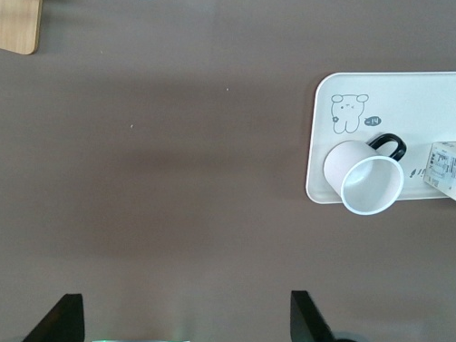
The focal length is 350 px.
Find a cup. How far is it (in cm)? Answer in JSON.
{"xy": [366, 179], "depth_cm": 59.2}
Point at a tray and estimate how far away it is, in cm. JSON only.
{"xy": [427, 108], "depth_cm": 55.6}
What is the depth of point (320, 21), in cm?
49.2
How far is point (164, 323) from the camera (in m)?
0.680
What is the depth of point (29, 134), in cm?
51.6
